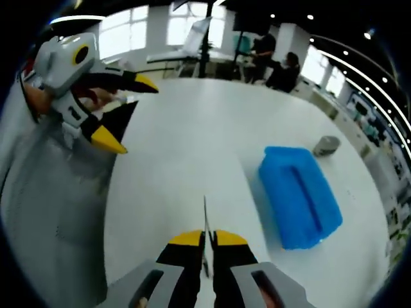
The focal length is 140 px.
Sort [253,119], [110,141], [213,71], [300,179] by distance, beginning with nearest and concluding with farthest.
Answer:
[110,141] → [300,179] → [253,119] → [213,71]

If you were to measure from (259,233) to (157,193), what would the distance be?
0.164 metres

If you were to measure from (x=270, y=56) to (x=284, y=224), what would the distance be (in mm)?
2430

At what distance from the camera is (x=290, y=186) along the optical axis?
0.747 ft

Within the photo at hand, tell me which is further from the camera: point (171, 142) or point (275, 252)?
point (171, 142)

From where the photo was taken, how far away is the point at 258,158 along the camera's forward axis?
0.267 metres

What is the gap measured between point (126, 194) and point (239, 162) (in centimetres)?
20.7

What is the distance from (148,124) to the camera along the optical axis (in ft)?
0.969

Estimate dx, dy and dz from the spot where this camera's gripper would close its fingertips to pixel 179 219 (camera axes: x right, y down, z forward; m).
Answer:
(-0.042, 0.015, 0.048)

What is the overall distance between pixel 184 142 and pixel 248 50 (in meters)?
1.690

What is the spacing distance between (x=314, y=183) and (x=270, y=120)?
0.839 feet

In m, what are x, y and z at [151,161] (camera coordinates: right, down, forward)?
(-0.100, -0.005, 0.229)

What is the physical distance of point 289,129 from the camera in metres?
0.375

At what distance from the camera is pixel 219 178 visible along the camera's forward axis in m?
0.225

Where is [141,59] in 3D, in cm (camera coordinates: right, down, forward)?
(-204.9, -328.4, 295.0)

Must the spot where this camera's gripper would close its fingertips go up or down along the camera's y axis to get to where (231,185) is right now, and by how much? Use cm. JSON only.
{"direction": "up", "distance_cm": 2.7}

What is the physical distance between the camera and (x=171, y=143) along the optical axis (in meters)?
0.263

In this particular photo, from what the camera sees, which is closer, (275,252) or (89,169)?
(275,252)

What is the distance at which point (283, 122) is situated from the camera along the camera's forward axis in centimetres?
39.8

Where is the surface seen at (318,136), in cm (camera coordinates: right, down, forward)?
(43.7, -10.6, 39.6)

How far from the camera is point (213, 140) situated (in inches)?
11.20

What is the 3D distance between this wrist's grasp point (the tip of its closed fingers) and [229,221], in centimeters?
6.4

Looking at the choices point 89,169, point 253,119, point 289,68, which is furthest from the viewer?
point 289,68

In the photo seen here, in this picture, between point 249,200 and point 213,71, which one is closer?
point 249,200

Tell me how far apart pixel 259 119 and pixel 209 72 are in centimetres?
268.4

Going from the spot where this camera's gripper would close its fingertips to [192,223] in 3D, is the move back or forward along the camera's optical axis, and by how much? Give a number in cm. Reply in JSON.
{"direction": "forward", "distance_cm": 4.7}

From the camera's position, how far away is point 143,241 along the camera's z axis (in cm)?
14.5
